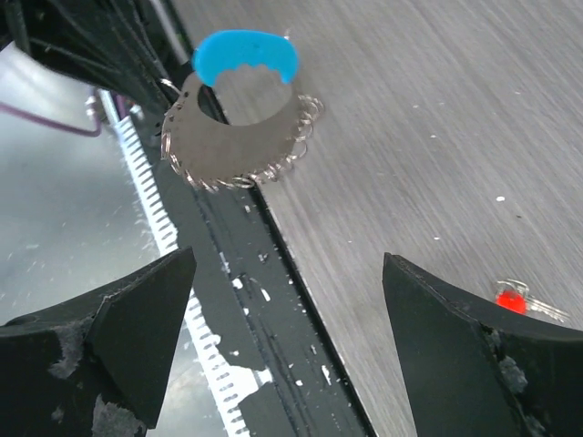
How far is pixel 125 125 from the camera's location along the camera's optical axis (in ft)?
1.485

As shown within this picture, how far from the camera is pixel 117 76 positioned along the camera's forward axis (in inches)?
8.57

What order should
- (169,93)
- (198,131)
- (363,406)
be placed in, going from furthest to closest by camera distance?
(363,406) > (198,131) > (169,93)

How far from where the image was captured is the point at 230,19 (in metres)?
0.426

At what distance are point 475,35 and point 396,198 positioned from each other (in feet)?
0.560

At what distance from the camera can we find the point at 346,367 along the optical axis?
1.060 ft

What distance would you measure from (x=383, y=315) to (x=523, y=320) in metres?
0.252

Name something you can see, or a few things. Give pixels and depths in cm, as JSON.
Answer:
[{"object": "key", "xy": [510, 297], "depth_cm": 28.7}]

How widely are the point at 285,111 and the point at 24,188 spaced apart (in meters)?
0.395

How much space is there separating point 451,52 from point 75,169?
18.49 inches

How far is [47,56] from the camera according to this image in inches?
8.25

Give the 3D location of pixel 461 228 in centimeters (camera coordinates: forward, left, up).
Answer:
(31.0, -14.7, -0.9)

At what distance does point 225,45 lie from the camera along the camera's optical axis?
25.4cm

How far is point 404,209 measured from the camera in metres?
0.328

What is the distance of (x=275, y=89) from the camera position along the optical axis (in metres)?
0.391

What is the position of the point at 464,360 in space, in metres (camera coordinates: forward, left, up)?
(0.079, -0.038, -0.032)

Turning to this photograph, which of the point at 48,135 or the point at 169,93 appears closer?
the point at 169,93

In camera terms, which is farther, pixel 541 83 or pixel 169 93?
pixel 541 83
